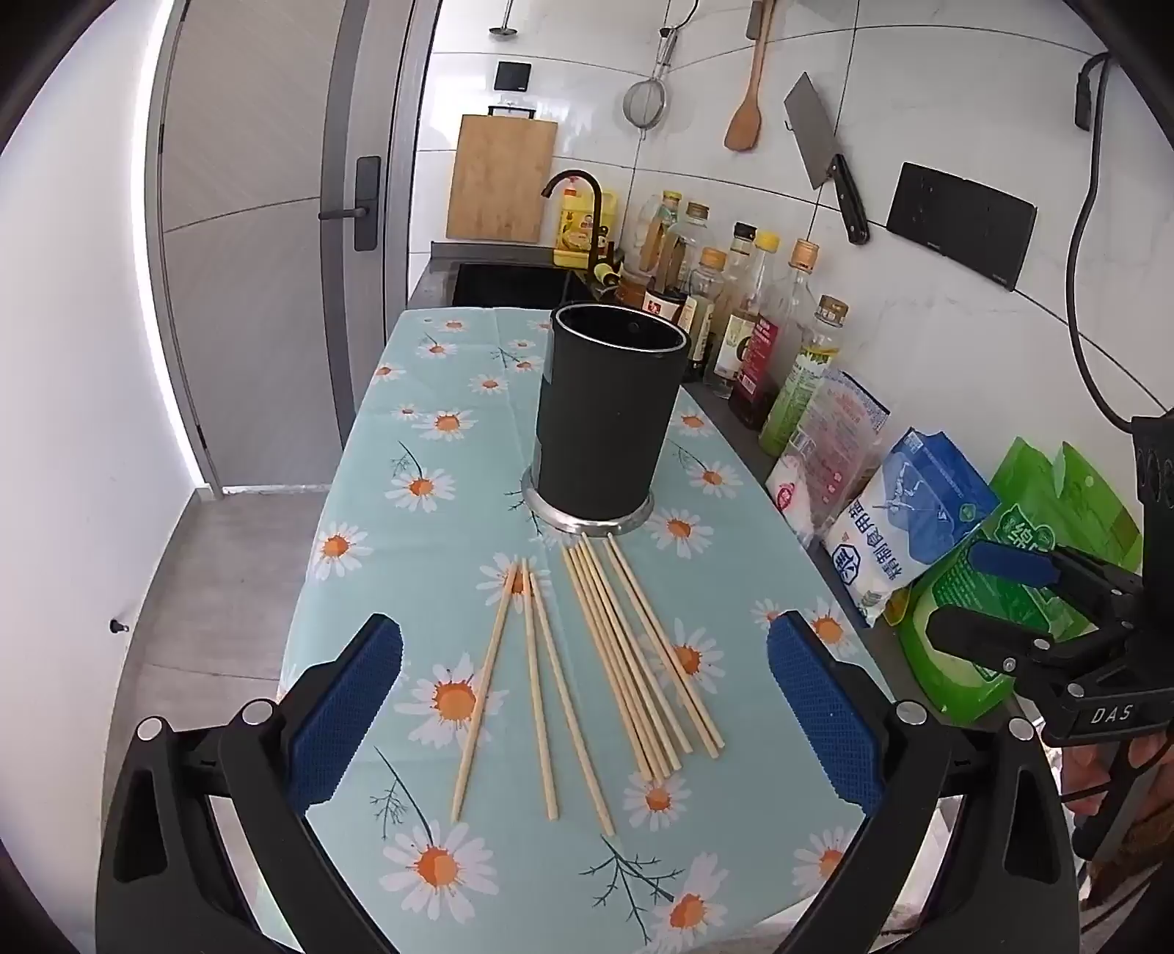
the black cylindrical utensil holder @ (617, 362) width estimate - 9.8 centimeters.
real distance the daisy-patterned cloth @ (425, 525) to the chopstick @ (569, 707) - 18.9 centimeters.
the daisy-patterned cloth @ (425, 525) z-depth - 35.6 centimeters.
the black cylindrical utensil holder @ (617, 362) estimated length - 19.4 centimeters.
